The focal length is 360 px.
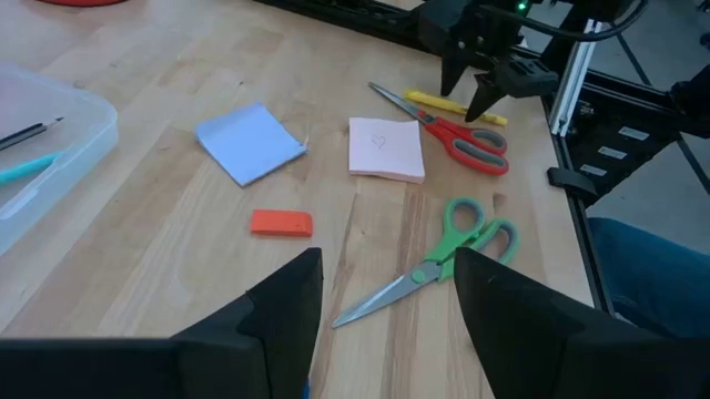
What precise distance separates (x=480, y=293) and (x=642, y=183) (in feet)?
7.368

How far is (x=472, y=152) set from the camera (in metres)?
0.402

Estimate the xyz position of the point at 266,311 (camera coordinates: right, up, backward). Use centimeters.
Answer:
(-1.7, -2.1, -6.7)

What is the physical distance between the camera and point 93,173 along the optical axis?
0.953 ft

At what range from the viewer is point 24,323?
218 millimetres

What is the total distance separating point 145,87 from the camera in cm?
36.4

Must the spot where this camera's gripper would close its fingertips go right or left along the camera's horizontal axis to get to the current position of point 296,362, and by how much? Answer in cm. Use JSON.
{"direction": "left", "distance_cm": 2.3}

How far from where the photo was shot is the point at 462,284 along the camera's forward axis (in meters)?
0.101

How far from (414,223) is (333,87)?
0.667 ft

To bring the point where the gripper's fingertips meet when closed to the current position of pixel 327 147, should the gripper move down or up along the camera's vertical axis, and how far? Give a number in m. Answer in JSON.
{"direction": "up", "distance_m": 0.075}

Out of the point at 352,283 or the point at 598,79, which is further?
the point at 598,79

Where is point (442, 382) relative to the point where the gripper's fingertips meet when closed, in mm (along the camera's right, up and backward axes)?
(49, -107, -140)

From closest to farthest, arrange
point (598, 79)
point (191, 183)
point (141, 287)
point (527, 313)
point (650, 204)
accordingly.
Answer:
point (527, 313), point (141, 287), point (191, 183), point (598, 79), point (650, 204)

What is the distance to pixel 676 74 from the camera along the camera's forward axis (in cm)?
277.8

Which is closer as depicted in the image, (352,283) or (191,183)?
(352,283)

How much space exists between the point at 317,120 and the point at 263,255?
17.2 cm

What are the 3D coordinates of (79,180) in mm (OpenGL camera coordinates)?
(-220, 18, -281)

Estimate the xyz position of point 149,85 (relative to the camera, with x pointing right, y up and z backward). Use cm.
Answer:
(-21.4, 12.0, -36.6)

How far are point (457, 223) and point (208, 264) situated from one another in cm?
22.1

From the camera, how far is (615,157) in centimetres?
59.3

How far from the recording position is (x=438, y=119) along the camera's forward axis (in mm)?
421

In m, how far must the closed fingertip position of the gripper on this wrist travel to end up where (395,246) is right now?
0.204

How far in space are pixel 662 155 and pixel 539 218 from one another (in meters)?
2.279

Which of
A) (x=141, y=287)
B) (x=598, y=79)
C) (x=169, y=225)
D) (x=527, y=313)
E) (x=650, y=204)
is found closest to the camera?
(x=527, y=313)

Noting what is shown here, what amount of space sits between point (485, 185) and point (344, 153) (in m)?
0.154

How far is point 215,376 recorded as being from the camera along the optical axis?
0.044 meters

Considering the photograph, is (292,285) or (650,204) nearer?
(292,285)
